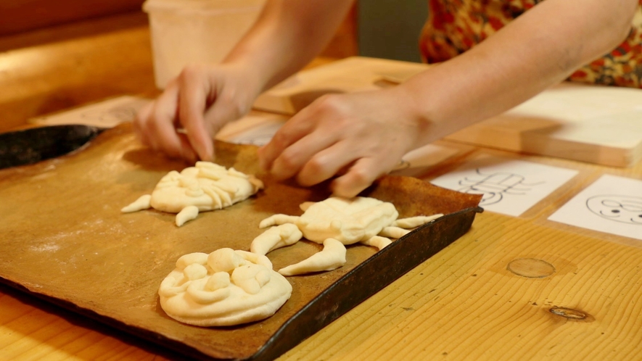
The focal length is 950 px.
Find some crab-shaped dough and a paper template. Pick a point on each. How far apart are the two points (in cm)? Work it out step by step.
Crab-shaped dough: pixel (335, 230), depth ≈ 63.7 cm
Paper template: pixel (505, 182), depth ≈ 77.6 cm
Offset in the image plane ≈ 14.5 cm
Depth offset = 77.6 - 63.7 = 13.9 cm
Total distance = √(offset in the image plane² + depth offset²) = √(14.5² + 13.9²) = 20.1 cm
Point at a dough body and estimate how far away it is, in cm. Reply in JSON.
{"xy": [223, 289], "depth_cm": 55.9}
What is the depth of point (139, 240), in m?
0.671
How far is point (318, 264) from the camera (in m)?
0.602
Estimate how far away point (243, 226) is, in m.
0.688
